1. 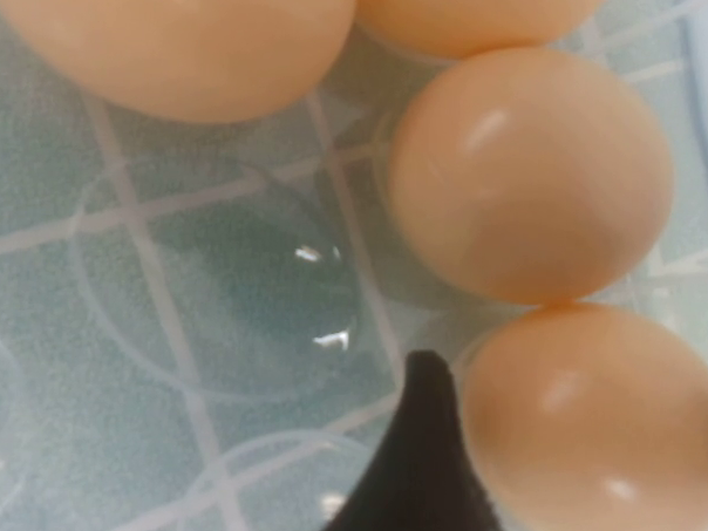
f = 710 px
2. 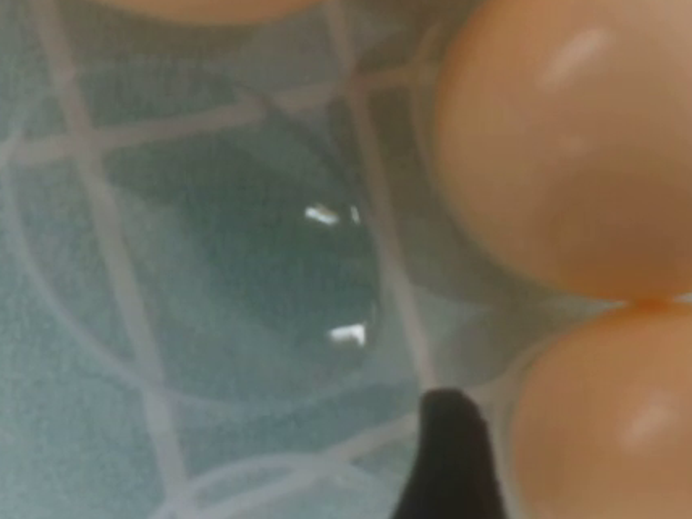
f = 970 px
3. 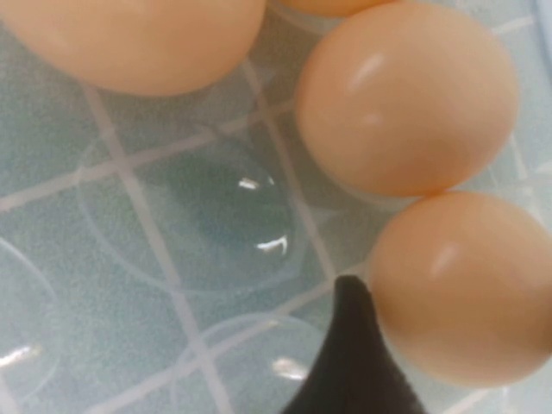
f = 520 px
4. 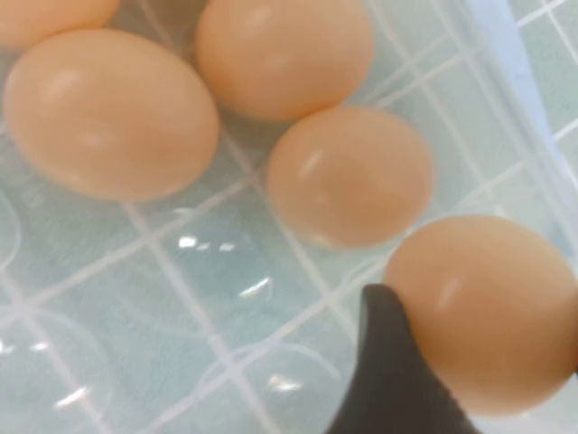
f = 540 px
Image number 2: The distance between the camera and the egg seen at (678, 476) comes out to 12.0 centimetres.
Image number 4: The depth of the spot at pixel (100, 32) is 14.1 centimetres.
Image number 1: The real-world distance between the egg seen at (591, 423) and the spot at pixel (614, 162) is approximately 4.3 centimetres.
